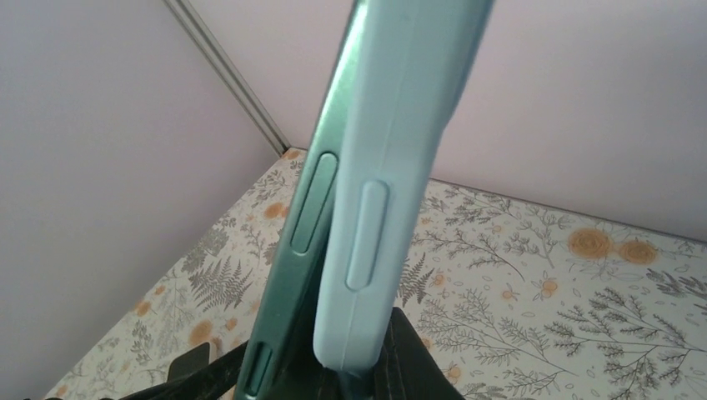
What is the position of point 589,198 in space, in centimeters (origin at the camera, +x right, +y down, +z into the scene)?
(25.8, -0.5, 39.1)

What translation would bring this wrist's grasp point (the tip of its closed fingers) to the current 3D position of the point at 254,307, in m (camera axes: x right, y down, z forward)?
(-0.149, 0.118, 0.427)

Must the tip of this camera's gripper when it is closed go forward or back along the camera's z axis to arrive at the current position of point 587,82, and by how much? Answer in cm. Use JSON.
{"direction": "forward", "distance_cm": 20.0}

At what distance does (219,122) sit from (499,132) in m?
0.564

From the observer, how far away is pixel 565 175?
1.271 feet

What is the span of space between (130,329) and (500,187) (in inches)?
25.28

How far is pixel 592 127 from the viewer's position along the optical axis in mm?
322

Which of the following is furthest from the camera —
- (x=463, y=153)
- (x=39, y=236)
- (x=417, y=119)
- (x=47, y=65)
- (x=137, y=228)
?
(x=137, y=228)

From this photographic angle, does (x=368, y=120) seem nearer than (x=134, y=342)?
Yes

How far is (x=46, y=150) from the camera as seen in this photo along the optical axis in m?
0.563

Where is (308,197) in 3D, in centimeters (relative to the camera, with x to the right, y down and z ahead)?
(-0.8, -0.1, 6.0)

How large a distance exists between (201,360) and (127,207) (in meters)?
0.342

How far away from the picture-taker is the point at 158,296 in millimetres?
640

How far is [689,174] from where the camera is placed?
30.2 centimetres

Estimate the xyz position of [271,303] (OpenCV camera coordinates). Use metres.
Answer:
(-0.016, 0.019, 0.068)

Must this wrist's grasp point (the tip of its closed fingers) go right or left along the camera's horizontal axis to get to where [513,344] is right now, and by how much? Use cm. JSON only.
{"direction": "right", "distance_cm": 15.1}

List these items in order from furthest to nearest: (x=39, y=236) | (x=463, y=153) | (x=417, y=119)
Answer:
1. (x=39, y=236)
2. (x=463, y=153)
3. (x=417, y=119)

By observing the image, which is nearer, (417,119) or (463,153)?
(417,119)

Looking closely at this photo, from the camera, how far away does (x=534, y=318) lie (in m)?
0.351

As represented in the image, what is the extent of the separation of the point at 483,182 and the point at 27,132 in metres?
0.684

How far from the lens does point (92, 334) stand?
672 mm

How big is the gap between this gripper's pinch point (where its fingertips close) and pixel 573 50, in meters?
0.299

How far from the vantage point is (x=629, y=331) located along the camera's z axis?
0.310 meters

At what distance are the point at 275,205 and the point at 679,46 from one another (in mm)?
582

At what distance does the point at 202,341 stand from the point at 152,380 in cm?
8.6

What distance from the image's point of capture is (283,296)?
0.067 meters

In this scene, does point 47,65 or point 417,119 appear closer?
point 417,119
